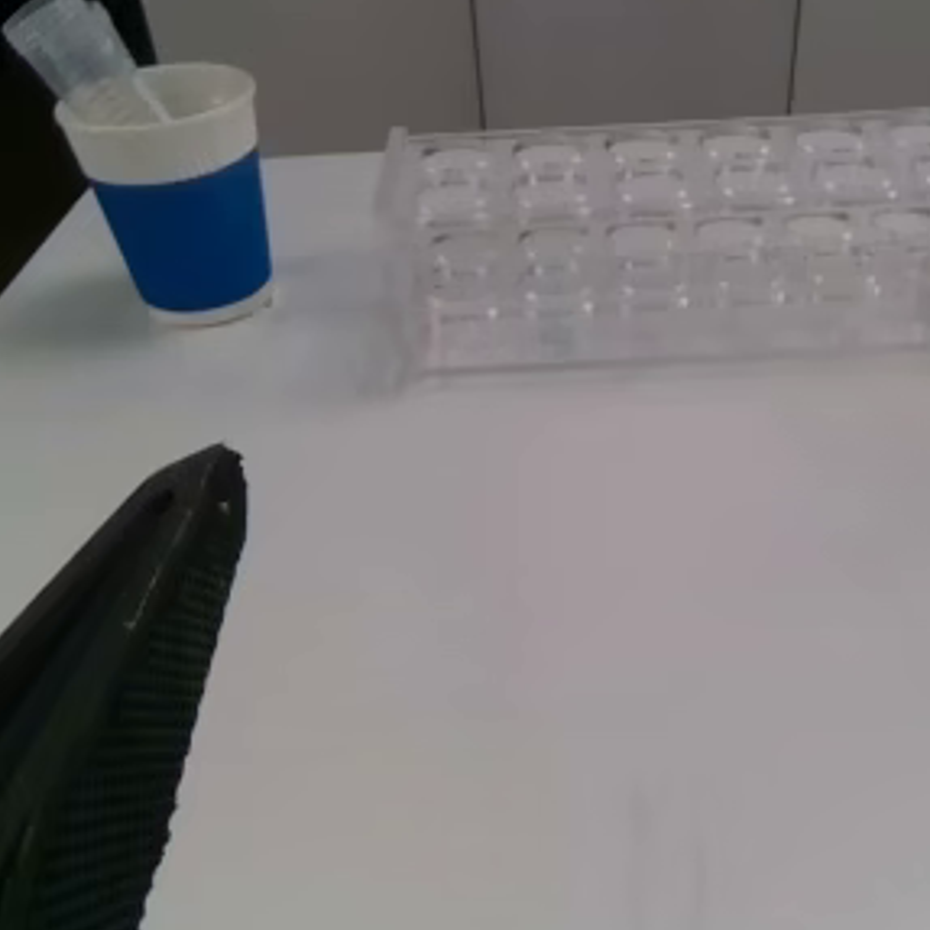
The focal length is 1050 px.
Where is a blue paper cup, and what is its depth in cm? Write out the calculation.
Pixel: (170, 170)
Edge pixels: (143, 73), (248, 313)
Size in pixels = √((248 - 143)² + (313 - 73)²) = 262 px
True size ≈ 10.6 cm
Depth = focal length · true size / size in pixels = 1050 · 10.6 / 262 = 42.5 cm
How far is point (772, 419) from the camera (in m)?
0.385
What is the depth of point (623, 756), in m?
0.275
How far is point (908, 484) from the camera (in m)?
0.353
